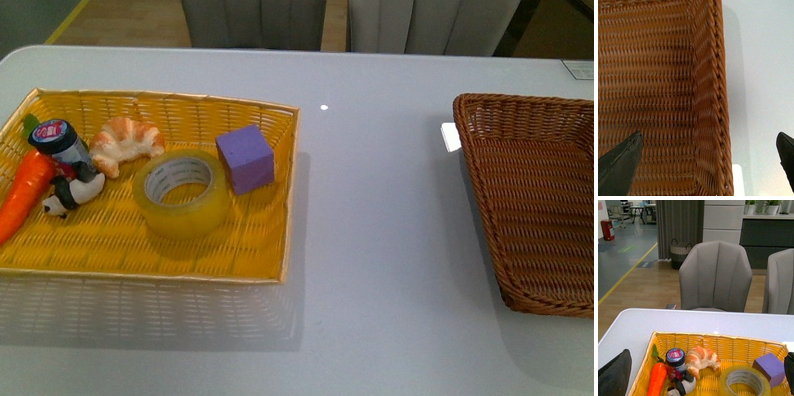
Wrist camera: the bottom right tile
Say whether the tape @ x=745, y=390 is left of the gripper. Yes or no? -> No.
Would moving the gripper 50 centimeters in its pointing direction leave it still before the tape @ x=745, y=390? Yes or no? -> No.
